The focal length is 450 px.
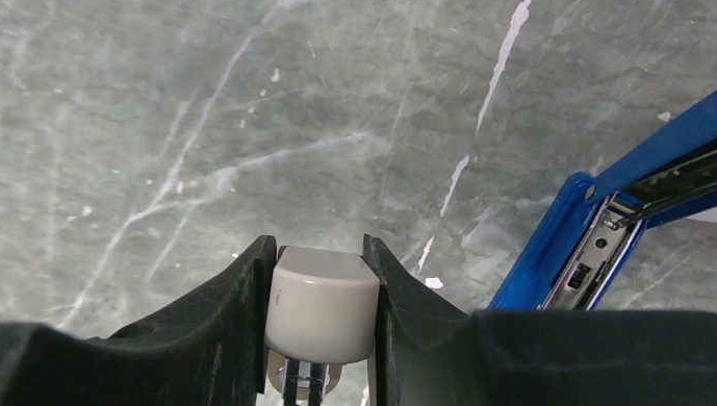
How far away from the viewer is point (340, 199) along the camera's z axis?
22.6 cm

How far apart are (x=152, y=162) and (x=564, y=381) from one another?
0.254 meters

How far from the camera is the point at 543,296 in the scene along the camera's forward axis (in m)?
0.187

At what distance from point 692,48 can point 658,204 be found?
74 millimetres

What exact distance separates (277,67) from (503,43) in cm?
10.7

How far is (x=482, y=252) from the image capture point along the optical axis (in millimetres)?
215

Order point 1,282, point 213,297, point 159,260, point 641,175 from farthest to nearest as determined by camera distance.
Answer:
1. point 1,282
2. point 159,260
3. point 641,175
4. point 213,297

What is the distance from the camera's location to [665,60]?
187mm

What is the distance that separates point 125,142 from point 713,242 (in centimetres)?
29.0

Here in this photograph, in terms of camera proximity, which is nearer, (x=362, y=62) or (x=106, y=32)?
(x=362, y=62)

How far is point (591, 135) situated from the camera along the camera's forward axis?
0.647 feet

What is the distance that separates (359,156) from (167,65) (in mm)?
116

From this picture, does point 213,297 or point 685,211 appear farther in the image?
point 685,211

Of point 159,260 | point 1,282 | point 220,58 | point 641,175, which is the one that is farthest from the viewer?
point 1,282

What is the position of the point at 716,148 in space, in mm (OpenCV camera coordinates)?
(95, -15, 123)

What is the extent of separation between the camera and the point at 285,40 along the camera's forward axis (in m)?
0.220

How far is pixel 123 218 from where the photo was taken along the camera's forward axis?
25.7 centimetres

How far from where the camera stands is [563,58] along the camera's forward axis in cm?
19.5

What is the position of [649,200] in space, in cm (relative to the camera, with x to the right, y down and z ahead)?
(10.2, -0.1, 16.1)

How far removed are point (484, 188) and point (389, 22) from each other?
0.290ft

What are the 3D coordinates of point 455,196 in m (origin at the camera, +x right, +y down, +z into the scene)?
(0.045, -0.003, 0.214)

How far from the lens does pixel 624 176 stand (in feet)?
0.523
